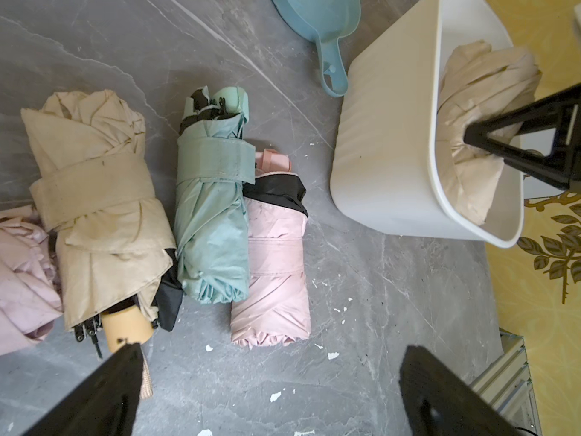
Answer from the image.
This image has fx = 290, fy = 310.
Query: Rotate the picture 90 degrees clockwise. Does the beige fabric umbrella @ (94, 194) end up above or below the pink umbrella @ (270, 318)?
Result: Above.
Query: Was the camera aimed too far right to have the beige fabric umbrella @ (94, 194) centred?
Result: Yes.
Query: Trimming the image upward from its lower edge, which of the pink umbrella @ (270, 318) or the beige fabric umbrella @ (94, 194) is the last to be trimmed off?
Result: The beige fabric umbrella.
